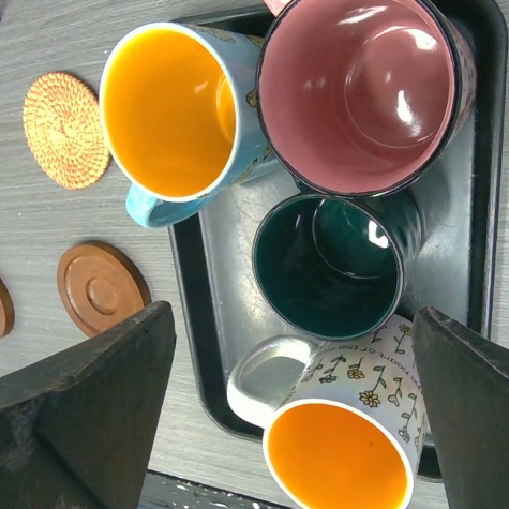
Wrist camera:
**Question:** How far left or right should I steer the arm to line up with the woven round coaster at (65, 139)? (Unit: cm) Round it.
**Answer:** 20 cm to the left

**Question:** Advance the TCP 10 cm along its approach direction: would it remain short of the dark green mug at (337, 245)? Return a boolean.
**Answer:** True

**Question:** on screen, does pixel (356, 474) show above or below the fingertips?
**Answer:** Below

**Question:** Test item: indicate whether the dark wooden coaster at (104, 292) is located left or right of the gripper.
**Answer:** Left

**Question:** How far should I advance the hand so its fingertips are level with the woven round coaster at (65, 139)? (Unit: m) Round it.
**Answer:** 0.26 m

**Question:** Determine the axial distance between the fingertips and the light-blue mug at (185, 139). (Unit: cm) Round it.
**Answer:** 16 cm

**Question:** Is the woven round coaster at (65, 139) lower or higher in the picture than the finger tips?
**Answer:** Higher

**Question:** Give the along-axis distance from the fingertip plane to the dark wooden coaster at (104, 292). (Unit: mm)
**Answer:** 183 mm

